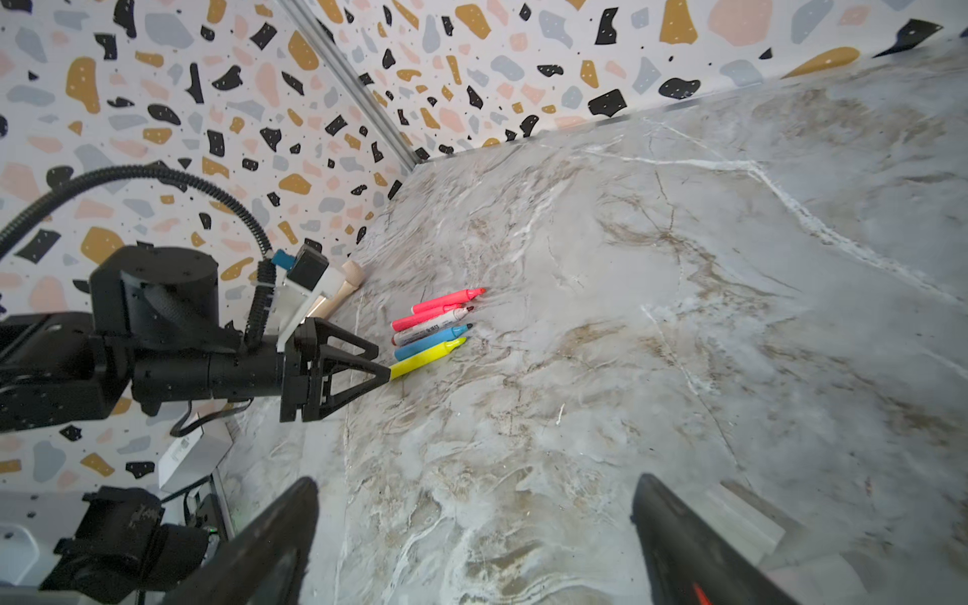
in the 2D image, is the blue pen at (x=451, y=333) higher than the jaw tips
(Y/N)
Y
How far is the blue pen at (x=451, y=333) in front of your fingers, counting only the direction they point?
28.9 centimetres
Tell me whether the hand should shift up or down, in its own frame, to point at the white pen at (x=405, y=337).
down
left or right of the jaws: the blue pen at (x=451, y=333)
left
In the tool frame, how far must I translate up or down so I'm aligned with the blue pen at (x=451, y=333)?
down: 12.8 centimetres
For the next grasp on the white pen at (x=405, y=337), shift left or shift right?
left
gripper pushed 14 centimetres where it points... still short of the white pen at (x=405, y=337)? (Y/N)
Y
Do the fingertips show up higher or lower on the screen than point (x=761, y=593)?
higher
